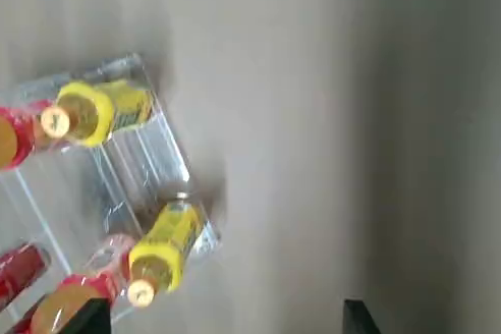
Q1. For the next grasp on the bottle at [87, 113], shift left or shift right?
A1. left

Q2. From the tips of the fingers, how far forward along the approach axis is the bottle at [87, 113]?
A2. 0.257 meters

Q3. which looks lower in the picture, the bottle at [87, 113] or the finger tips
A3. the finger tips

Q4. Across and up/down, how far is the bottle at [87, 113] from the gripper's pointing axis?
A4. 0.163 meters left and 0.084 meters up

